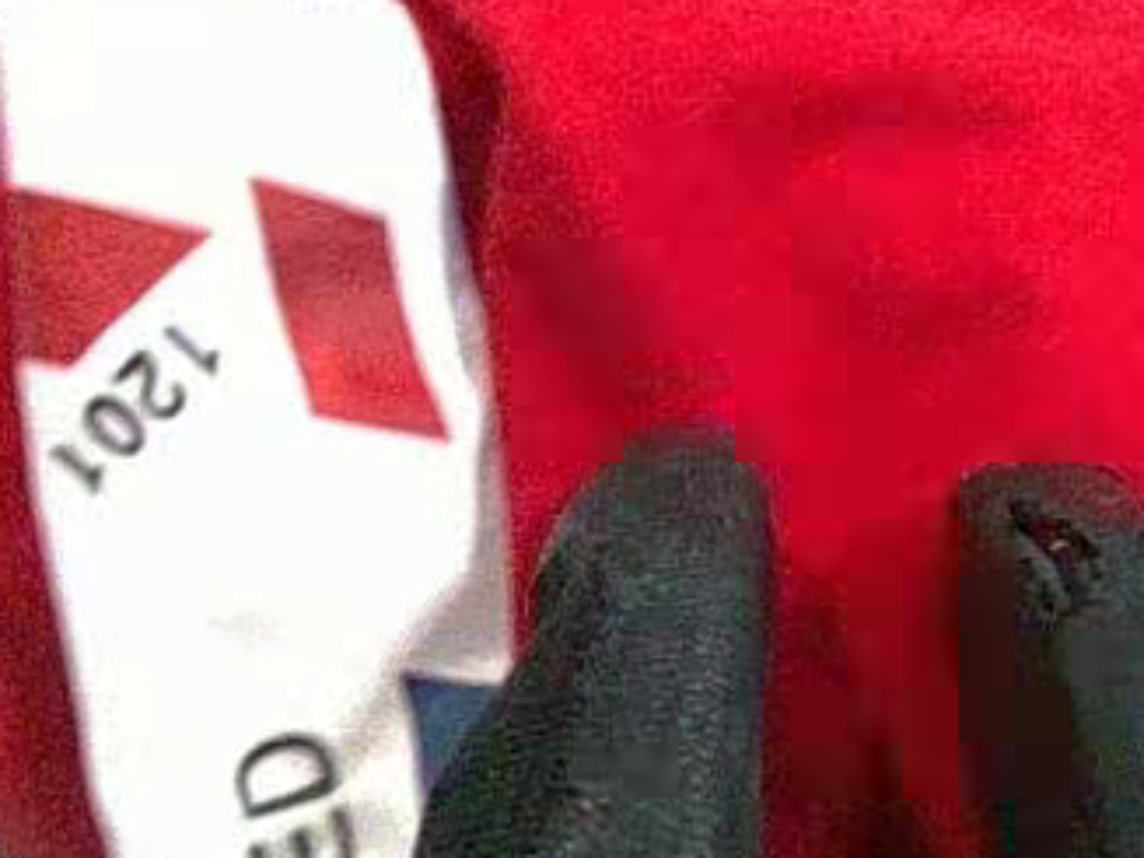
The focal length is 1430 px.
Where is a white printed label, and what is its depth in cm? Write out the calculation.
Location: (264, 478)
Opposite edges: (34, 503), (492, 444)
Span in the image = sqrt((492 - 34)^2 + (503 - 444)^2) = 462 px
Physical span ≈ 3.5 cm
Depth = focal length * physical span / span in the image = 1430 * 3.5 / 462 = 10.8 cm
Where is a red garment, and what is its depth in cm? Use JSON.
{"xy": [1016, 92], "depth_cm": 13.4}
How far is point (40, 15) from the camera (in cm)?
12.4
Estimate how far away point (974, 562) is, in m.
0.088
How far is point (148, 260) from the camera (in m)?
0.118
